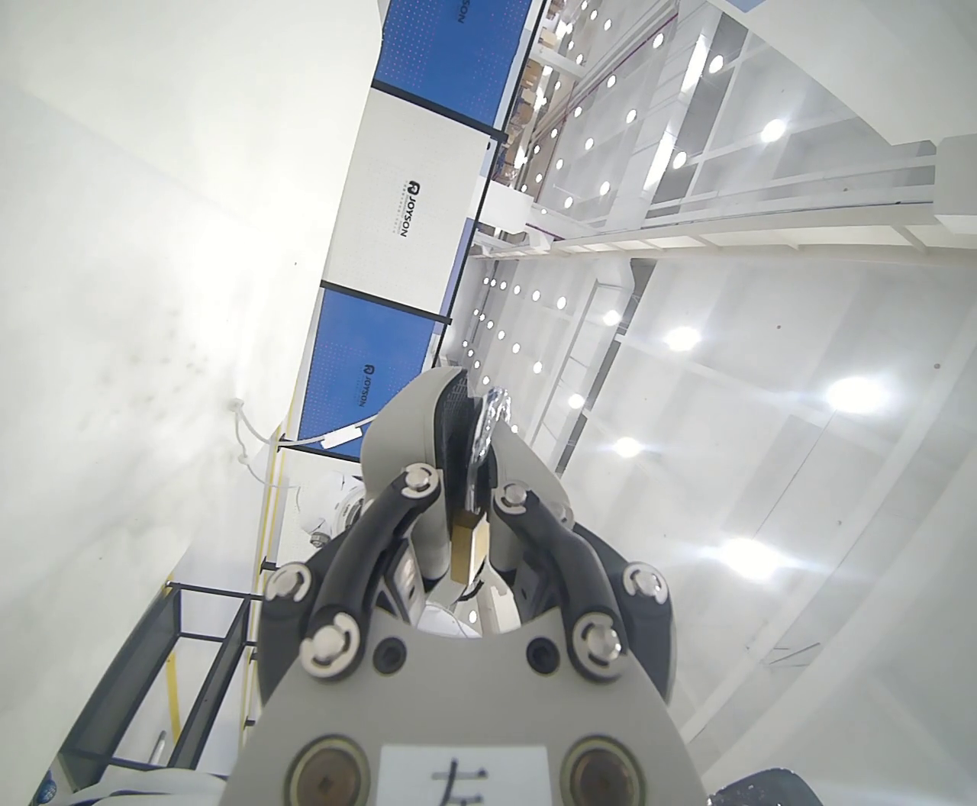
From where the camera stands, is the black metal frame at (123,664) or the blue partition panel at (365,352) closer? black metal frame
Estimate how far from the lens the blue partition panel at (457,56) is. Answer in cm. 233.8
